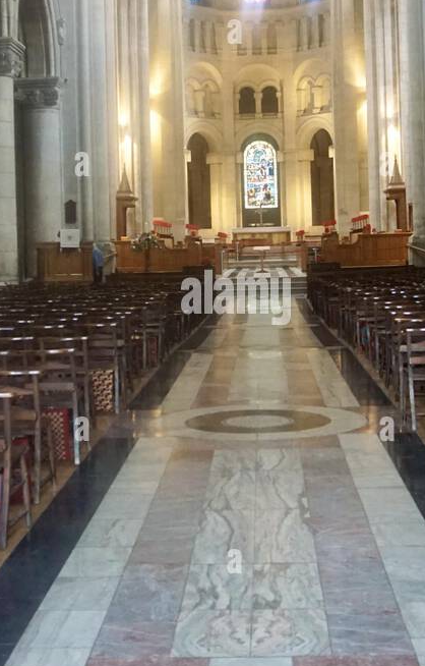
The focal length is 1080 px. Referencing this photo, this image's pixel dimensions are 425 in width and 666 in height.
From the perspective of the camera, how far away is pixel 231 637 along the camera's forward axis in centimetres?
480

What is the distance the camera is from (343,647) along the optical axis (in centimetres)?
463

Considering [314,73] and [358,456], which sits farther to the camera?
[314,73]

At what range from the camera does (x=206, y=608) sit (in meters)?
5.19

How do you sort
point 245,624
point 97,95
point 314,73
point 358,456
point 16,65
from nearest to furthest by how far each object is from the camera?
point 245,624 < point 358,456 < point 16,65 < point 97,95 < point 314,73

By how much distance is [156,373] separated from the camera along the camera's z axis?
14.8 meters

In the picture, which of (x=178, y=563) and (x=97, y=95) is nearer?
(x=178, y=563)

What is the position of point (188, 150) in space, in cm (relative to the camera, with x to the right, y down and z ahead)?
(-113, -870, 5157)

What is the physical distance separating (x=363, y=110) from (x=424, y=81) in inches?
599

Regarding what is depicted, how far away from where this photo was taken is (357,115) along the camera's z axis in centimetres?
4230

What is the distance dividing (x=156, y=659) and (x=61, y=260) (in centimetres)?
2198

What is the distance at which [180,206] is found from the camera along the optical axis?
42.4m

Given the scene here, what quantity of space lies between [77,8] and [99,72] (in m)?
1.68

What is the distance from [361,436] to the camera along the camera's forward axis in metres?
9.50

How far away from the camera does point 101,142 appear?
2830cm

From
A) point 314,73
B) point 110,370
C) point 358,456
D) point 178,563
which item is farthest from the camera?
point 314,73

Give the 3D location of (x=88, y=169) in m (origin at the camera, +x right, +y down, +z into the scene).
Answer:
(-3.16, -4.17, 27.72)

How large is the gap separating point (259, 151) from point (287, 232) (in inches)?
237

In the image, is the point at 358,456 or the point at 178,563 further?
the point at 358,456

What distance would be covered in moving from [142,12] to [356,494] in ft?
112

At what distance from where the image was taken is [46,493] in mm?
7690

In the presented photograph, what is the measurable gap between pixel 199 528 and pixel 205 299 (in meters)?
20.0

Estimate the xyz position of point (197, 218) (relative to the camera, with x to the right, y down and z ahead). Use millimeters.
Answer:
(-708, -5545, 52374)
